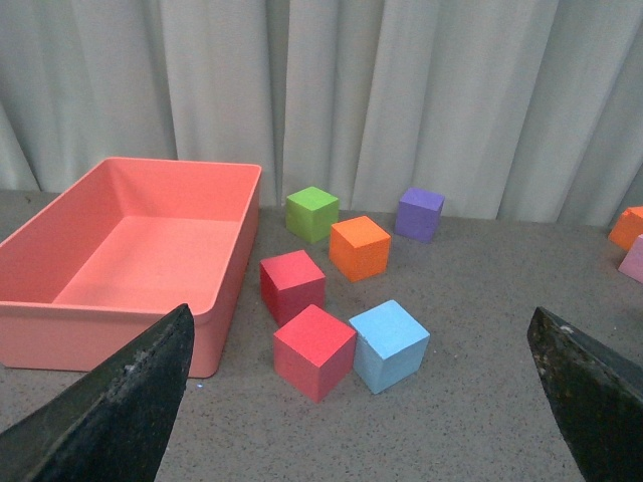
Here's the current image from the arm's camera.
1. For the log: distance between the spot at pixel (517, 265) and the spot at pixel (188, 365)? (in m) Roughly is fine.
0.62 m
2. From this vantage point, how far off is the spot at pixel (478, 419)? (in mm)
394 mm
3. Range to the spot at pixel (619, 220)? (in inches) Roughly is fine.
26 in
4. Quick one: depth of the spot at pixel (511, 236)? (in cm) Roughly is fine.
69 cm
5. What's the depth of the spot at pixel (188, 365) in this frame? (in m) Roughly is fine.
0.10 m
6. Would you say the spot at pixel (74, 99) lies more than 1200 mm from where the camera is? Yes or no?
No
